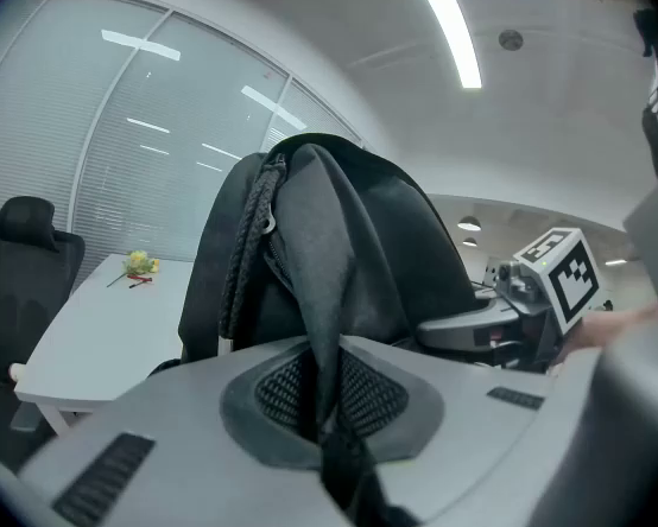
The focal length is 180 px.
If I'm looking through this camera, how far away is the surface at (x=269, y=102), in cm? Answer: 98.6
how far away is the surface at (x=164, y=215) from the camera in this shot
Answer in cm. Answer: 79.4
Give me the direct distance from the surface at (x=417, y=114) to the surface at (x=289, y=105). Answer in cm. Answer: 210.7
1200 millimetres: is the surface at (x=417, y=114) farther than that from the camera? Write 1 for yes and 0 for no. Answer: 1
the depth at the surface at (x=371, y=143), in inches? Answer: 76.3
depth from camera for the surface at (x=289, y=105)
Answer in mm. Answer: 1098
